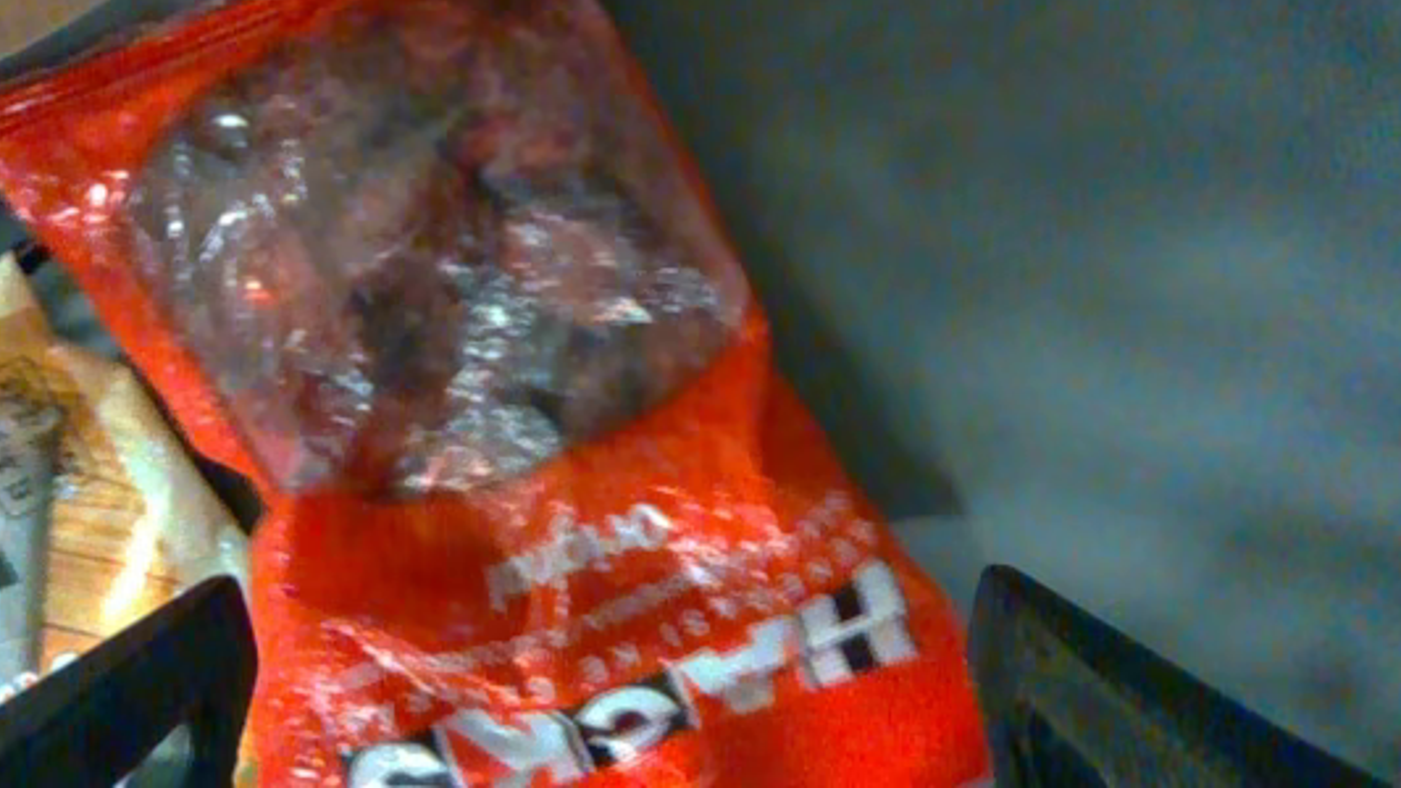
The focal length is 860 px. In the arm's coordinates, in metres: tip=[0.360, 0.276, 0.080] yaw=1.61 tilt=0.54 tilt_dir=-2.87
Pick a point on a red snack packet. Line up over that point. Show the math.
Red snack packet: at (642, 613)
Spot straight below the gripper: (635, 567)
Gap right in the image ≈ 0.002 m
Gap up in the image ≈ -0.006 m
Image right, in the arm's axes = (cos(yaw), sin(yaw)) = (cos(1.61), sin(1.61)) = (-0.039, 0.999)
Image up, in the arm's axes = (-sin(yaw), cos(yaw)) = (-0.999, -0.039)
Move = gap right · image right + gap up · image up = 0.002 · (-0.039, 0.999) + (-0.006) · (-0.999, -0.039) = (0.006, 0.002) m
New position = tip + move = (0.360, 0.276) + (0.006, 0.002) = (0.366, 0.278) m
Length of the move = √(0.006² + 0.002²) = 0.006 m
Already lined up (within 0.02 m)? 0.006 < 0.02, so yes
